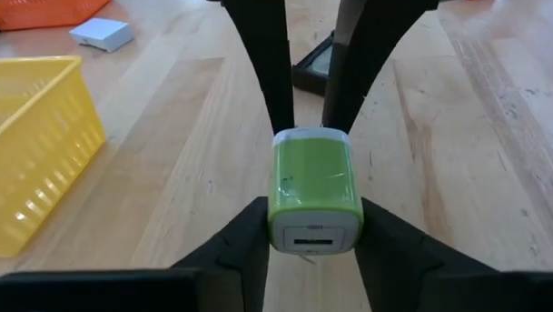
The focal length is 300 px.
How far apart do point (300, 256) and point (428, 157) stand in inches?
3.46

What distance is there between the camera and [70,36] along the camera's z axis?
0.353 m

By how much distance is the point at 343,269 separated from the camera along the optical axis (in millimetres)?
125

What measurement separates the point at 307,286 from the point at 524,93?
179 mm

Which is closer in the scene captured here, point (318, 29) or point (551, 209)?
point (551, 209)

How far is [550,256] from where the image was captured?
11.6 cm

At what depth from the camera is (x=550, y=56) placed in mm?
198

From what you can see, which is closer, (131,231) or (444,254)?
(444,254)

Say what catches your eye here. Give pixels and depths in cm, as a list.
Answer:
- small green charger plug (315, 184): 8.6 cm

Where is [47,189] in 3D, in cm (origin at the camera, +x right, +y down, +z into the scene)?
(-12.7, 1.9, 16.4)

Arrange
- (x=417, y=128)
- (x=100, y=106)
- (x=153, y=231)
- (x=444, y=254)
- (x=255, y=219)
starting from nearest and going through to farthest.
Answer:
(x=444, y=254), (x=255, y=219), (x=153, y=231), (x=417, y=128), (x=100, y=106)

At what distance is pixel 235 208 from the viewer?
0.154 metres

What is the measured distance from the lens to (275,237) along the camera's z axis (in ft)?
0.296

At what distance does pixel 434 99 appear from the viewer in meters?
0.187

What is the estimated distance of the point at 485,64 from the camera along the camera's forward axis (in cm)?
20.3

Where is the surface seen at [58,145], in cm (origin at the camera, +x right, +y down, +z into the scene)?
(-12.2, -0.6, 16.6)

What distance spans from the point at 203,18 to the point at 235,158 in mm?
225

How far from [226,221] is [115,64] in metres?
0.227
